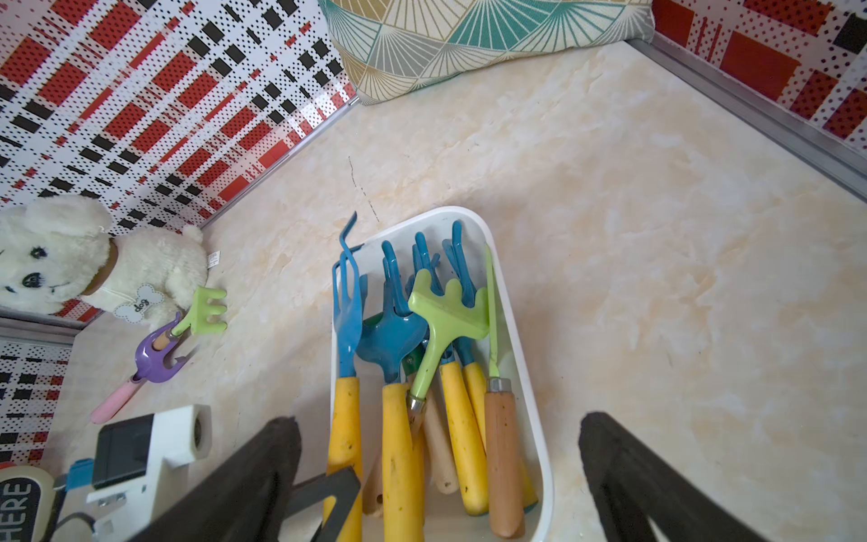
Relative move from jaws to the plain white plastic storage box near (447, 524)? I need it in cm. -> 0.7 centimetres to the right, then 17.7 centimetres down, then 6.2 centimetres forward
What's the left-right separation from the fingertips to the wooden handle near (504, 448)? I need it in cm. -> 4.5 centimetres to the right
remaining gripper advance to the wooden handle near (504, 448)? I need it in cm. -> 7.0 centimetres
